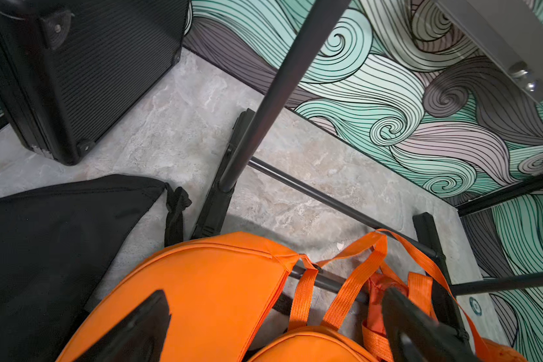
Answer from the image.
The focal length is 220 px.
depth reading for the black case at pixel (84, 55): 21 cm
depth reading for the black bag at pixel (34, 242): 24 cm
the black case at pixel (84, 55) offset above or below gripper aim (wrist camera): Up by 9 cm
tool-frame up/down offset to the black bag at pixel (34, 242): Down by 8 cm
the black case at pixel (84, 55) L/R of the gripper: Left
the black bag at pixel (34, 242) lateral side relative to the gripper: Left
